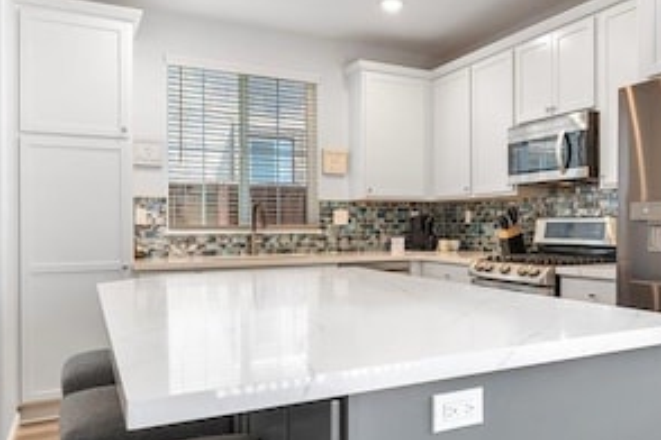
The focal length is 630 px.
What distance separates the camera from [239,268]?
4.37m

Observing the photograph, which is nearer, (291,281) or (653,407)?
(653,407)

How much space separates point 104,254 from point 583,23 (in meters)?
3.11

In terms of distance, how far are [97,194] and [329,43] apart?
88.5 inches

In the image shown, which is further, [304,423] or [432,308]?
[432,308]

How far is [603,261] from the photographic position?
11.8ft

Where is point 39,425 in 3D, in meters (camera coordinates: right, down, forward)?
(-1.58, 1.14, 3.81)

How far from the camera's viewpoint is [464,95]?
4.71 meters

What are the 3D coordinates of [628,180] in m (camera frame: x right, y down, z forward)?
(1.33, -0.18, 2.64)

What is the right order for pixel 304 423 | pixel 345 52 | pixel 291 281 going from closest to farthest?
pixel 304 423, pixel 291 281, pixel 345 52

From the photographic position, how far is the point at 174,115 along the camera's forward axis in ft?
15.8

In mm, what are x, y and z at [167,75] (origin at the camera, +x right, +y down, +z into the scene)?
(-1127, -1044, 4747)

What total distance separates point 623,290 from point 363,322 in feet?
5.58

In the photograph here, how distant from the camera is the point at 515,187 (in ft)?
13.8

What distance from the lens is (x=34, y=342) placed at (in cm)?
377

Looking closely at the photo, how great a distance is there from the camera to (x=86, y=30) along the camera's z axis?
391 centimetres

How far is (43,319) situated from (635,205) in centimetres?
318

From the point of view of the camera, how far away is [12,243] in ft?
11.8

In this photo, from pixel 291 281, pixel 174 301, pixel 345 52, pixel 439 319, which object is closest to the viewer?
pixel 439 319

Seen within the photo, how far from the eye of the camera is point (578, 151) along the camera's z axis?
3.53 metres

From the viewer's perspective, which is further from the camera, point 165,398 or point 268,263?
point 268,263

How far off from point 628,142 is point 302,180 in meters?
2.98

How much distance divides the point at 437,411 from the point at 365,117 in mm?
4017
